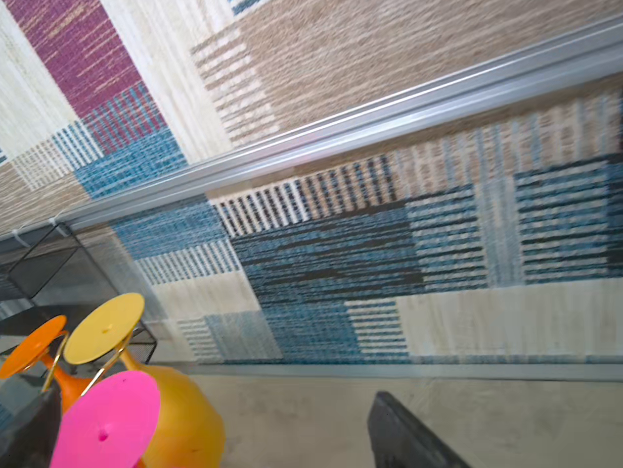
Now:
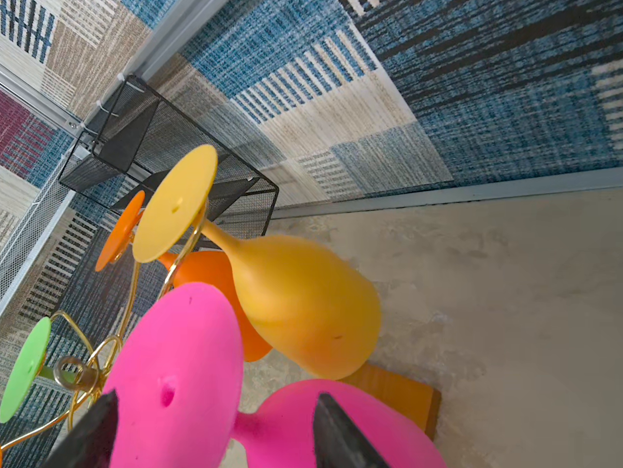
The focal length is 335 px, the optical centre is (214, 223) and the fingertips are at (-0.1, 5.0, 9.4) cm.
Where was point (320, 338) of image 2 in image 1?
[182, 449]
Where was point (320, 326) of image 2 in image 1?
[184, 439]
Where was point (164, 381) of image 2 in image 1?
[101, 427]
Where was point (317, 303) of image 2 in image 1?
[185, 421]
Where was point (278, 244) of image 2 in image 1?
[165, 373]
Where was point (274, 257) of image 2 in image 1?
[164, 379]
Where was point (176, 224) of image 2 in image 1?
[109, 340]
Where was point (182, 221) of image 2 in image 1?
[115, 338]
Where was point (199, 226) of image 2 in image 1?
[121, 349]
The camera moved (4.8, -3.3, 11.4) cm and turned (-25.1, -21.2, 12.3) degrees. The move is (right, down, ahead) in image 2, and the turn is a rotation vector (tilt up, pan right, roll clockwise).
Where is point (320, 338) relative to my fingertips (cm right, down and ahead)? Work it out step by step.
In image 1: (182, 449)
Lens distortion: small, but non-square pixels can throw off triangulation
Depth ≈ 20.5 cm
Right of the camera ≈ 6.5 cm
Down from the camera ≈ 6.6 cm
Offset = (right, down, depth) - fingertips = (6.5, 6.6, 20.5) - (-0.1, 5.0, 9.4) = (6.6, 1.6, 11.1) cm
Between the fingers? no
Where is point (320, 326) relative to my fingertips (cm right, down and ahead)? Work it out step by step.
In image 1: (184, 439)
Lens distortion: small, but non-square pixels can throw off triangulation
Depth ≈ 20.2 cm
Right of the camera ≈ 6.4 cm
Down from the camera ≈ 5.8 cm
Offset = (right, down, depth) - fingertips = (6.4, 5.8, 20.2) - (-0.1, 5.0, 9.4) = (6.5, 0.8, 10.8) cm
Between the fingers? no
